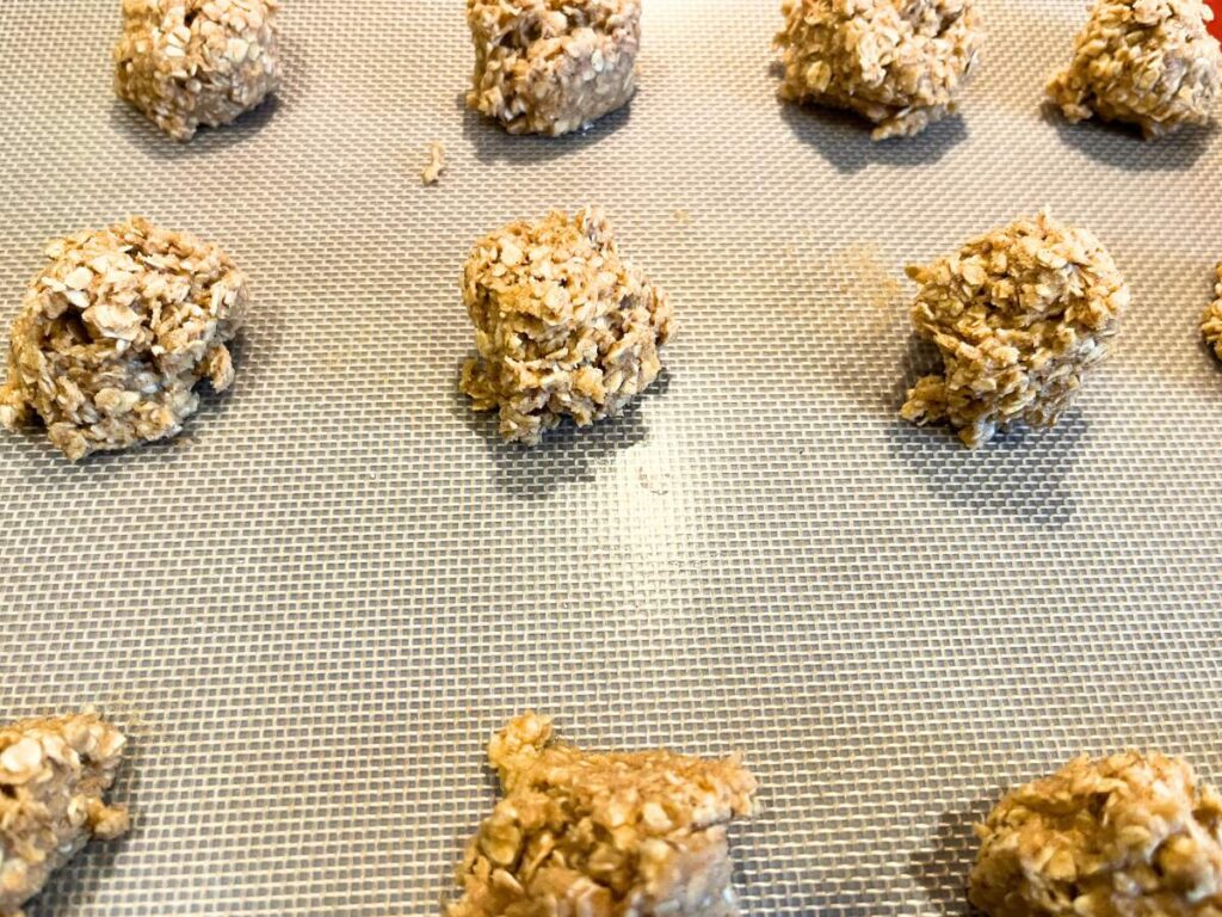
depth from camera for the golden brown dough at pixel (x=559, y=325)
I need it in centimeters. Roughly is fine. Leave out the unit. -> 23
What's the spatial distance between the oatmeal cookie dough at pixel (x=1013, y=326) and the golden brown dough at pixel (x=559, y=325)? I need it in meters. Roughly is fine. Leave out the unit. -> 0.08
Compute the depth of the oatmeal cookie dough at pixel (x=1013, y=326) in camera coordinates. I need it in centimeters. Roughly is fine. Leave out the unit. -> 24
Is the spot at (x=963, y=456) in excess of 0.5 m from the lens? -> no
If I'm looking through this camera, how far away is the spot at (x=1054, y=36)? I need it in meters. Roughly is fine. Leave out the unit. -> 0.31
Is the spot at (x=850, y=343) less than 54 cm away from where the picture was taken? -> yes
